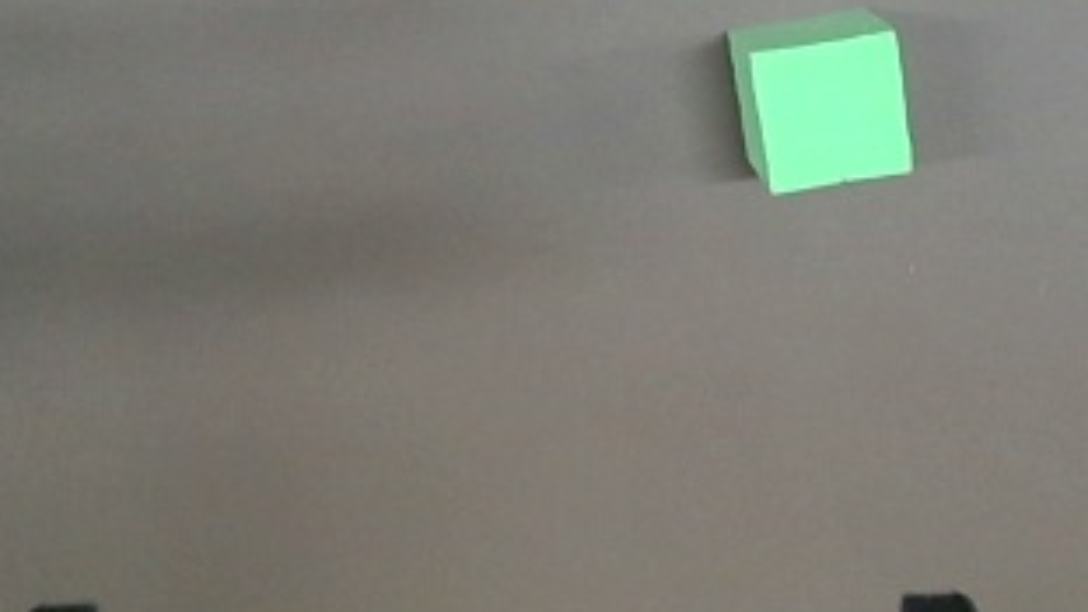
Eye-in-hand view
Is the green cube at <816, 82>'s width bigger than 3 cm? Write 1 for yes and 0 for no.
1
